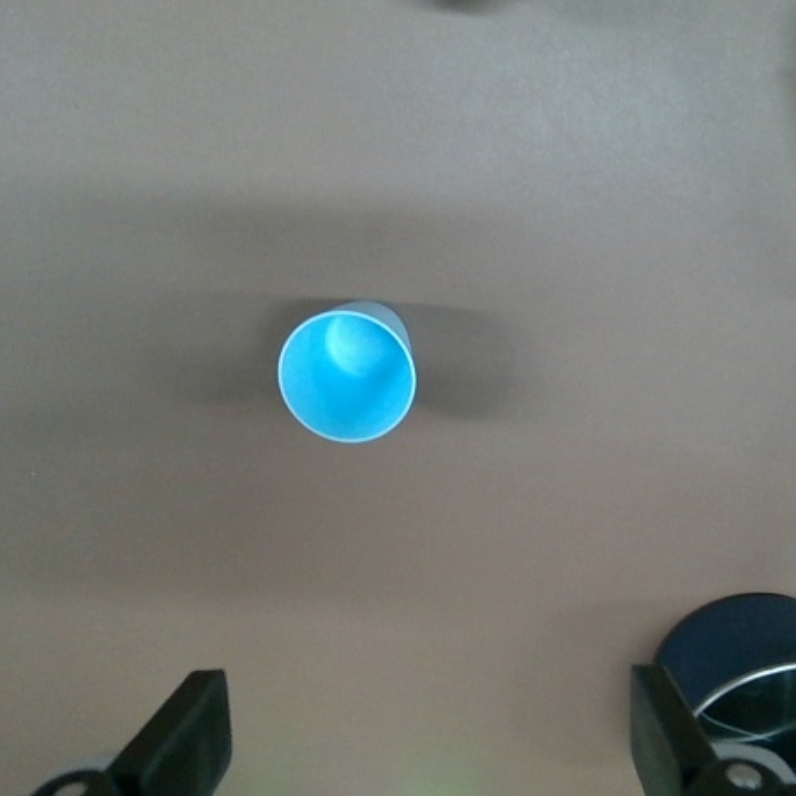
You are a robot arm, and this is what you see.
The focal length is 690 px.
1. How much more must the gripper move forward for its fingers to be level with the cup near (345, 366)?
Still 0.295 meters.
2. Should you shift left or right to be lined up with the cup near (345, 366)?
Left.
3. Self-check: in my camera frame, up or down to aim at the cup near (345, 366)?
Head up to aim at the cup near (345, 366).
